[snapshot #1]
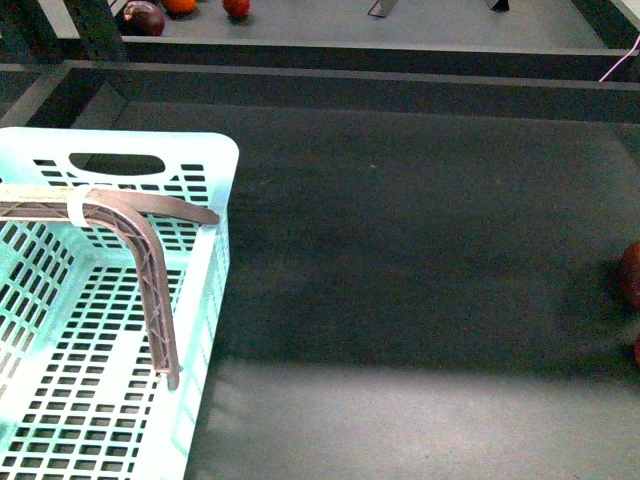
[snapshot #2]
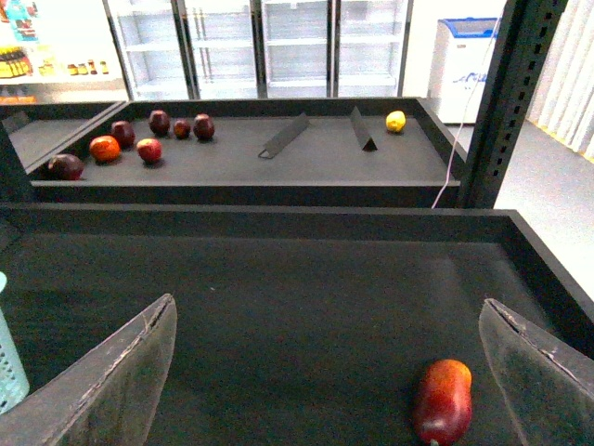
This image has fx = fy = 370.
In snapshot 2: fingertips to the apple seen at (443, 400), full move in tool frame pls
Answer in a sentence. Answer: The hand-frame displacement from the fingertips to the apple seen at (443, 400) is 16.4 centimetres right, 32.5 centimetres down and 19.9 centimetres forward.
